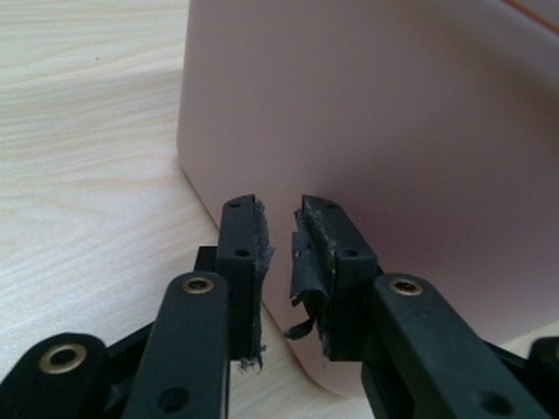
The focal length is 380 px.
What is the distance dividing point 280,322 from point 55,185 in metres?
0.117

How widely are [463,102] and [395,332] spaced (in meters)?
0.047

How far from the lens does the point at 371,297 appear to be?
7.5cm

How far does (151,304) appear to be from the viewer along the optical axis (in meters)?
0.143

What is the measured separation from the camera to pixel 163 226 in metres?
0.167

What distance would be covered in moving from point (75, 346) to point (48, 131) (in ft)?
0.526

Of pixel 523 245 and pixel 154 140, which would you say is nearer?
pixel 523 245

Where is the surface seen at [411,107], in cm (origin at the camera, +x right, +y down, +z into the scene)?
(2.9, -2.3, 8.8)

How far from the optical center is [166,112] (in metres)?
0.216

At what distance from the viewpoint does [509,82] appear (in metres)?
0.071

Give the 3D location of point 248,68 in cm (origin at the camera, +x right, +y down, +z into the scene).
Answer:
(-0.9, -4.0, 10.8)

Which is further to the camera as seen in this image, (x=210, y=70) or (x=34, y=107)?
(x=34, y=107)

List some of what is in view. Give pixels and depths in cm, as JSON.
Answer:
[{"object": "pink wall", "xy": [418, 149], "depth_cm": 7.7}]

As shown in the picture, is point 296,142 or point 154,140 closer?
point 296,142

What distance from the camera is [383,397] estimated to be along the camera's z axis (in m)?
0.068

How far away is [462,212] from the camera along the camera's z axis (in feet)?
0.238

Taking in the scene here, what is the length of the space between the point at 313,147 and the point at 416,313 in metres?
0.046

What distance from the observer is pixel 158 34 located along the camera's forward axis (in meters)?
0.266
